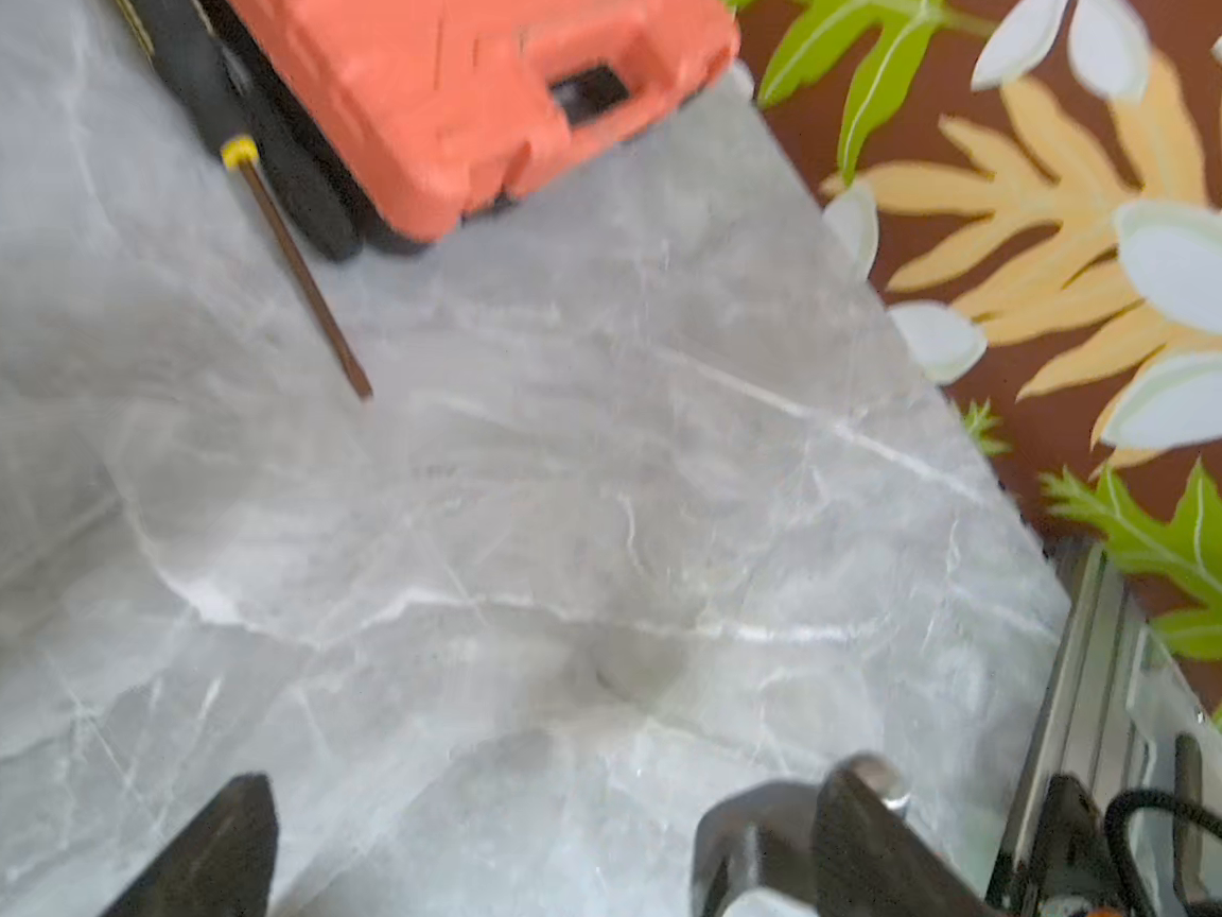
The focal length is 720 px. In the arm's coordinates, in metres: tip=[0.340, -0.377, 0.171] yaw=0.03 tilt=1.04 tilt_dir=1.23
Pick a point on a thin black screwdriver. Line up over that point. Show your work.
Thin black screwdriver: at (300, 257)
Spot straight below the gripper: (269, 809)
Error right in the picture ≈ -0.021 m, ignoring height (the point only appears right of the landing spot because of the viewpoint)
Error up in the picture ≈ 0.178 m
Picture right, in the arm's axes = (cos(yaw), sin(yaw)) = (cos(0.03), sin(0.03)) = (1.000, 0.030)
Picture up, in the arm's axes = (-sin(yaw), cos(yaw)) = (-0.030, 1.000)
Move = error right × picture right + error up × picture up = -0.021 × (1.000, 0.030) + 0.178 × (-0.030, 1.000) = (-0.026, 0.177) m
Goal = tip + move = (0.340, -0.377) + (-0.026, 0.177) = (0.314, -0.200) m
Length of the move = √((-0.026)² + 0.177²) = 0.179 m
Lined up to begin with (within 0.02 m)? 0.179 ≥ 0.02, so no
